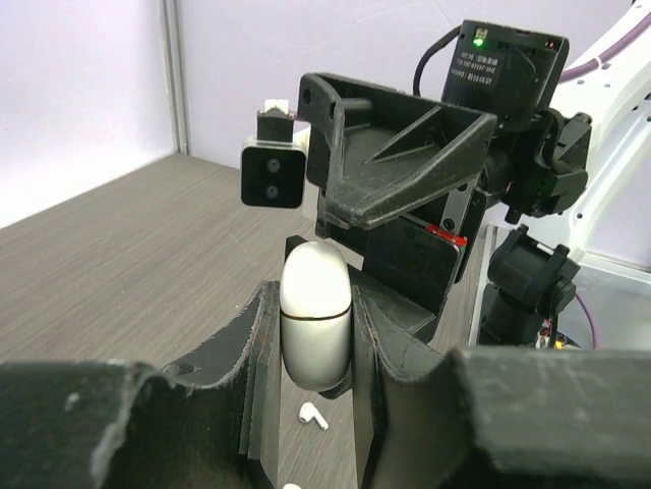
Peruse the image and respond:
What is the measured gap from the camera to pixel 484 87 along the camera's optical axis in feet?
0.721

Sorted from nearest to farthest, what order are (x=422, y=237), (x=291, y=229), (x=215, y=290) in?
1. (x=422, y=237)
2. (x=215, y=290)
3. (x=291, y=229)

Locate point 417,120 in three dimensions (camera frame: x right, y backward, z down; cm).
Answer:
(3.6, -15.7, -4.9)

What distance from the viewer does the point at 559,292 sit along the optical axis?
42.2 cm

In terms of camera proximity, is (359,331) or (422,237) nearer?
(359,331)

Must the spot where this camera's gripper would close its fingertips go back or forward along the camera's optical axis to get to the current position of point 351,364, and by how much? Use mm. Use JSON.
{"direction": "back", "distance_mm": 29}

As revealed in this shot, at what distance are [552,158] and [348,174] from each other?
0.201m

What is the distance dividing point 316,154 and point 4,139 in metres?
0.634

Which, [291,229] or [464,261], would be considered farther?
[291,229]

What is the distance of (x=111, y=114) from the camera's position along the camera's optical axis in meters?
0.770

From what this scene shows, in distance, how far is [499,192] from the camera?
10.18 inches

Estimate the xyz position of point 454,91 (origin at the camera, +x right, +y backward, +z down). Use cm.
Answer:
(7.5, -23.3, -9.1)

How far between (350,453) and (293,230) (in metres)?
0.397

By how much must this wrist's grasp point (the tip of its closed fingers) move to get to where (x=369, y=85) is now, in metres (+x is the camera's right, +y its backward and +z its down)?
(0.024, -0.037, -0.094)

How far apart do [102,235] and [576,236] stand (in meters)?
0.648

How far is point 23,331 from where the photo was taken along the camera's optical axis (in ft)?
1.476

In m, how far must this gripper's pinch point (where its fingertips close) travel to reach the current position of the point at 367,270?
0.077

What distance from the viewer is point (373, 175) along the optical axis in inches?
5.06

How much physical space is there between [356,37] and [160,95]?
1.487 ft

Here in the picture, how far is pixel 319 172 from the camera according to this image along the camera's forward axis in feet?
0.743

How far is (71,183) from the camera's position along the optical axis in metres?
0.734

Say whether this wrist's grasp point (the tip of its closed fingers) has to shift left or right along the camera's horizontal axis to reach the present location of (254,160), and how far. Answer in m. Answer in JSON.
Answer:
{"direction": "left", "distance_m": 0.042}

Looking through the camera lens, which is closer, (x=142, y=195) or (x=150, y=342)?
(x=150, y=342)

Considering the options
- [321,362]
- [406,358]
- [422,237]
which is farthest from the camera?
[422,237]

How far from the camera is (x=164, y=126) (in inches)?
35.69

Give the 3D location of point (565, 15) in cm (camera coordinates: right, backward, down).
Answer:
(34.4, -56.9, -33.2)

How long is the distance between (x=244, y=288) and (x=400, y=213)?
1.483ft
